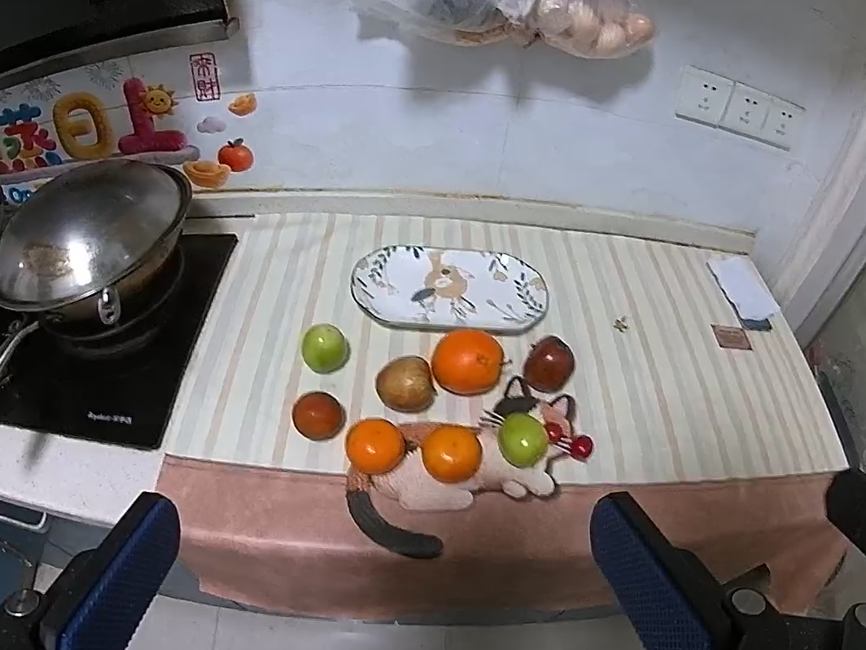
[request] If the dark red fruit near (317, 414) is tapped gently on its left side as the camera sees it, so it shifts a bit, are the red apple and the dark red fruit near (317, 414) closer together or further apart afterwards?
[reply] Closer together.
[request] If the folded cloth near (740, 286) were slid straight up to the top edge of the photo, would it still be in the left half?
[reply] No.
[request] If the red apple is towed to the right on screen, is it being pulled toward the brown pear?
[reply] No.
[request] In a horizontally flipped, selfie-style version of this photo, is the folded cloth near (740, 286) on the left or right?
[reply] Left.
